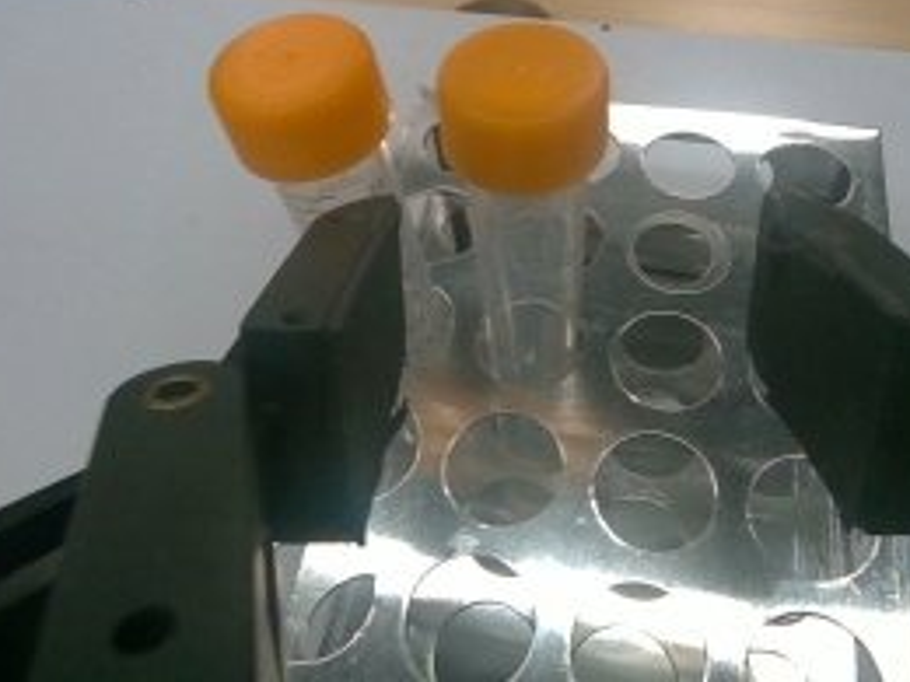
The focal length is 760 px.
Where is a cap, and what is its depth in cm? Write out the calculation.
Location: (299, 99)
Edge pixels: (226, 122), (379, 71)
Apparent size = √((379 − 226)² + (122 − 71)²) = 161 px
Actual size ≈ 1.9 cm
Depth = focal length × actual size ÷ apparent size = 760 × 1.9 ÷ 161 = 9.0 cm
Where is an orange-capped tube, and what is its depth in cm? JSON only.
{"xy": [523, 78], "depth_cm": 9.1}
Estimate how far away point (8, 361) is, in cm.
22.0
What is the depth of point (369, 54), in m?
0.10
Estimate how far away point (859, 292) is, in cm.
7.8
